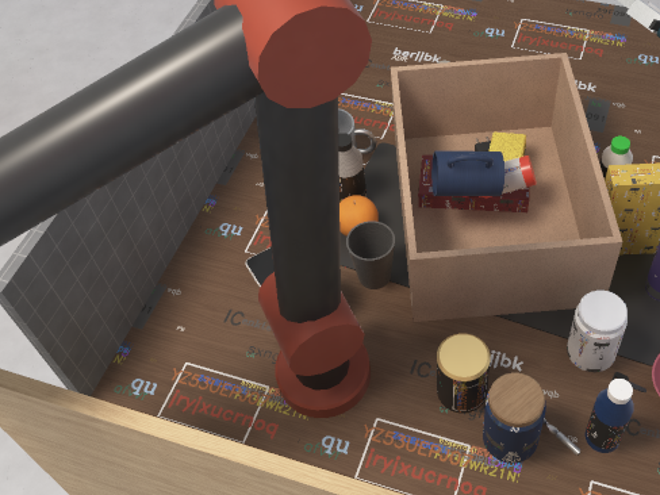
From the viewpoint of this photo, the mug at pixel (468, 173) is 126 centimeters away.
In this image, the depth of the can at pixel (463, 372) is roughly 112 centimeters.
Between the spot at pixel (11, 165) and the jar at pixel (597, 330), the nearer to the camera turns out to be the spot at pixel (11, 165).
